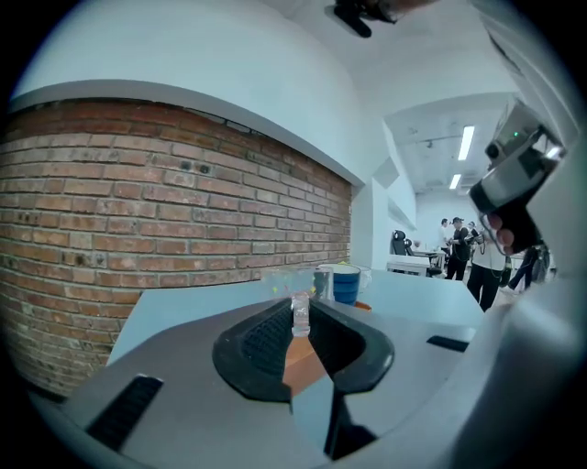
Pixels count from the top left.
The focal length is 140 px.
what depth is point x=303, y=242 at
29.7 in
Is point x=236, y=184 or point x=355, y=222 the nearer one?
point x=236, y=184
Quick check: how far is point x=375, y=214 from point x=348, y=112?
34.0 in
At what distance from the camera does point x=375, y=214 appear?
38.9 in
